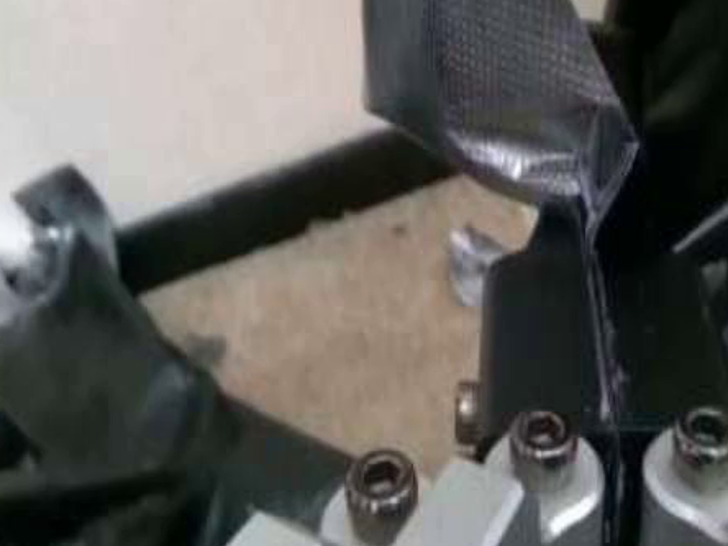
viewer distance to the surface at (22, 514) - 19 inches
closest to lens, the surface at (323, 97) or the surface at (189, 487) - the surface at (189, 487)
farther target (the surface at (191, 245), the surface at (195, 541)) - the surface at (191, 245)
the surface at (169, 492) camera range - 19 inches
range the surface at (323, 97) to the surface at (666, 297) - 20 inches
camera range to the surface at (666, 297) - 5 inches
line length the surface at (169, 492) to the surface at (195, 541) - 1 inch
